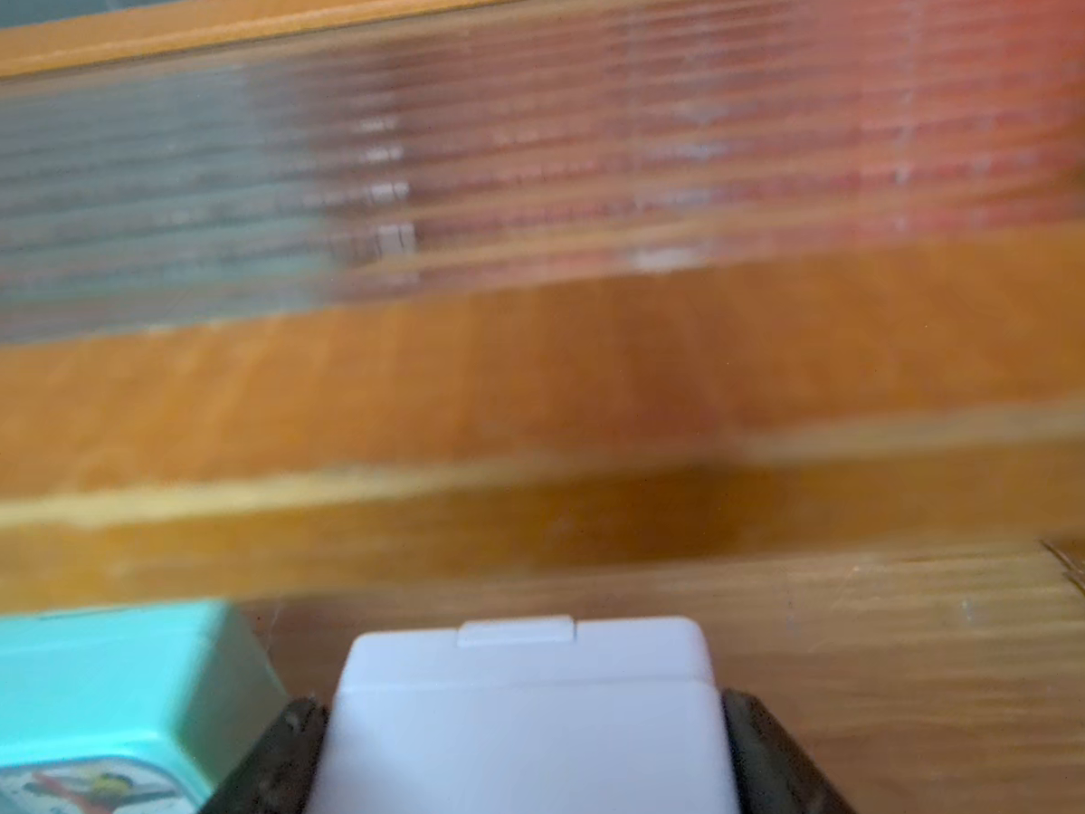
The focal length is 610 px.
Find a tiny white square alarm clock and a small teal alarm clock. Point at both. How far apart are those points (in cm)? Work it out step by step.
Tiny white square alarm clock: at (525, 803), depth ≈ 7.4 cm
Small teal alarm clock: at (66, 735), depth ≈ 11.2 cm
Gap across the image ≈ 8.5 cm
Depth gap = 11.2 - 7.4 = 3.8 cm
Distance = √(gap across the image² + depth gap²) = √(8.5² + 3.8²) = 9.3 cm
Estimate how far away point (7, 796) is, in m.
0.123
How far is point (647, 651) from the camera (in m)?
0.085
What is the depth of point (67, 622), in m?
0.128
